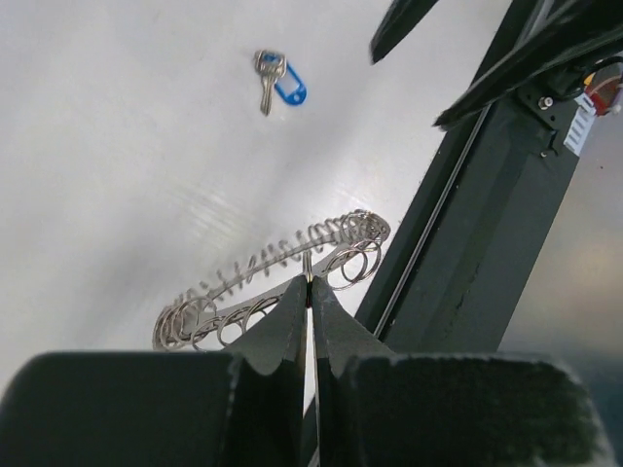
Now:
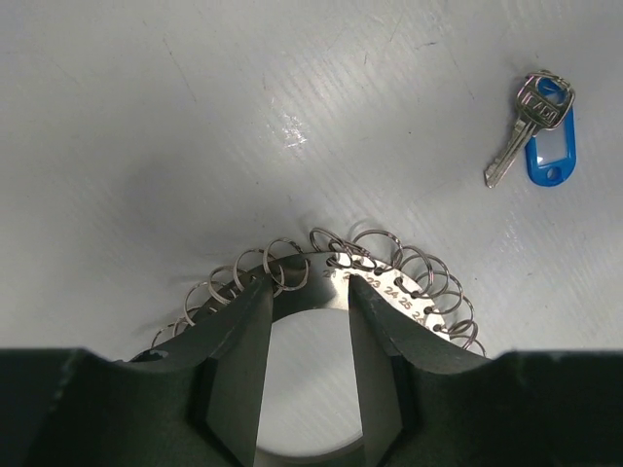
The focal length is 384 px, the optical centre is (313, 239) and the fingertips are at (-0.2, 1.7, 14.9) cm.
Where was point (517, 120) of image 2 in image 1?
[263, 78]
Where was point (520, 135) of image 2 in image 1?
[268, 85]
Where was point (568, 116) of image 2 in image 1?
[288, 67]
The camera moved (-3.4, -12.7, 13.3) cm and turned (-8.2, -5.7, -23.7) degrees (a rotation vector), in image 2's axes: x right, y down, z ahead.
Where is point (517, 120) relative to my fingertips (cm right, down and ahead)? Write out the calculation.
Same point in image 1: (263, 78)
Lens distortion: small
Corrected for the turn = (263, 78) rotated by (8.2, 5.7, 23.7) degrees = (384, 11)
Shift in x = 384 - 517 = -133 px
Pixels from centre = 384 - 313 = 71 px
Depth = (focal length · move right - pixels from centre · move ahead) / shift = (384 · (-3.4) - 71 · 13.3) / (-133) = (-1305.6 - 944.3) / (-133) = -2249.9 / (-133) = 16.9 cm
Right of the camera = (x - centre x) · depth / focal length = (517 - 313) · 16.9 / 384 = 9.0 cm
Down from the camera = (y - centre y) · depth / focal length = (120 - 239) · 16.9 / 384 = -5.2 cm
From the fingertips = (right, down, depth) - fingertips = (9.0, -5.2, 16.9) - (-0.2, 1.7, 14.9) = (9.2, -6.9, 2.0) cm
If I closed now, would that point be between the fingertips? no
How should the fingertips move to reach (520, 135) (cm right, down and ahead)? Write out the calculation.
Same point in image 1: (268, 85)
Lens distortion: small
Corrected for the turn = (268, 85) rotated by (8.2, 5.7, 23.7) degrees = (386, 20)
Shift in x = 386 - 520 = -134 px
Pixels from centre = 386 - 313 = 73 px
Depth = (focal length · move right - pixels from centre · move ahead) / shift = (384 · (-3.4) - 73 · 13.3) / (-134) = (-1305.6 - 970.9) / (-134) = -2276.5 / (-134) = 17.0 cm
Right of the camera ≈ 9.3 cm
Down from the camera ≈ -4.7 cm
From the fingertips = (right, down, depth) - fingertips = (9.3, -4.7, 17.0) - (-0.2, 1.7, 14.9) = (9.5, -6.4, 2.1) cm
If I closed now, would that point be between the fingertips? no
